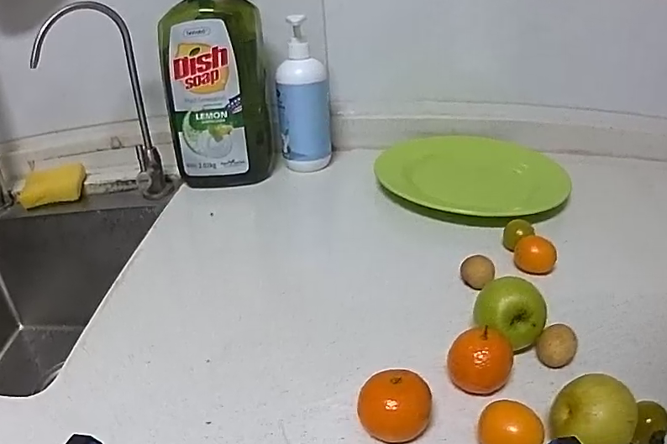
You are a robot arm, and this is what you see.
If you numbered the large orange at (392, 403) and the dish soap bottle at (210, 39) from left to right, which would get number 1: the dish soap bottle at (210, 39) or the large orange at (392, 403)?

the dish soap bottle

If the picture were rotated 90 degrees to the right, would the large orange at (392, 403) sit above or below the dish soap bottle at (210, 39)?

below

If depth is the z coordinate along the optical axis, pointing away from the lens, is the depth of the large orange at (392, 403) lower than that of the dish soap bottle at (210, 39)?

yes

Which side edge of the image, right or left, would the green plate at (462, 175) reach first if pushed sideways along the shortest route out?

right

